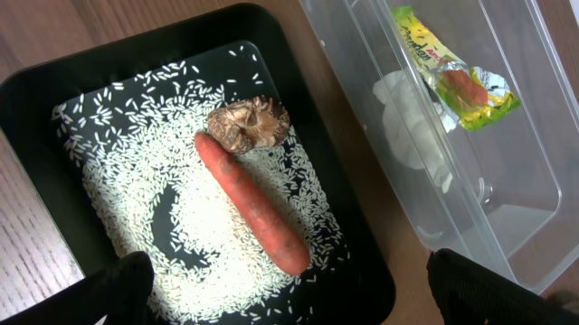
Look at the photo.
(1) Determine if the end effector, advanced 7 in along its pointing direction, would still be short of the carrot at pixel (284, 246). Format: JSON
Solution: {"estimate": false}
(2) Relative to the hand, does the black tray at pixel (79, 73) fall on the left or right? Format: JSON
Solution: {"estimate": "left"}
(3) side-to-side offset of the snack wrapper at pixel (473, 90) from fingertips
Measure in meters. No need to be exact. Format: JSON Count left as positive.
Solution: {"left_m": -0.14}
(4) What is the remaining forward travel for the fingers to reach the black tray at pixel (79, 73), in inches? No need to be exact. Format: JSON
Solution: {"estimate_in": 5}
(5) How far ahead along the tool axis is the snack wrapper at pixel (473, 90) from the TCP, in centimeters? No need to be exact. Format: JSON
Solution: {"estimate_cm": 16}
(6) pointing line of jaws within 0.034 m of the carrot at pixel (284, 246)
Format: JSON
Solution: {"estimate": false}
